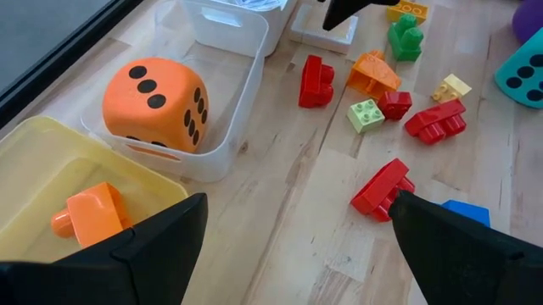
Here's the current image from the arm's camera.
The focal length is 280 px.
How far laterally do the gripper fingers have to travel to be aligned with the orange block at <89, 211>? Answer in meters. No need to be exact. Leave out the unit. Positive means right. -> -0.18
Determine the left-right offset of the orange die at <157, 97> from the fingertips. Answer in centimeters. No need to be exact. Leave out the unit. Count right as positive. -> -12
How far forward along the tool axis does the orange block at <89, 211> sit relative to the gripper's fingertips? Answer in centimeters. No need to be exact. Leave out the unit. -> 12
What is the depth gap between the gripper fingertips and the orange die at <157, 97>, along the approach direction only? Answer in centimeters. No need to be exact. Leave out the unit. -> 16
